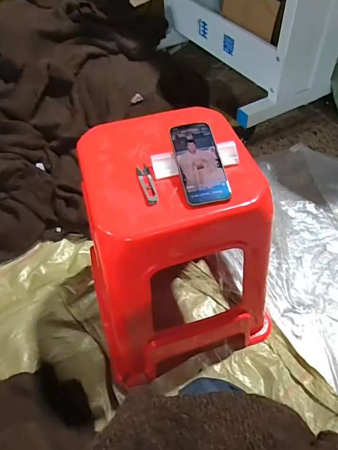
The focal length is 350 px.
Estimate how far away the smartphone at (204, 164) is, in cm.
59.6
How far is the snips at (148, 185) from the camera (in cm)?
59.5
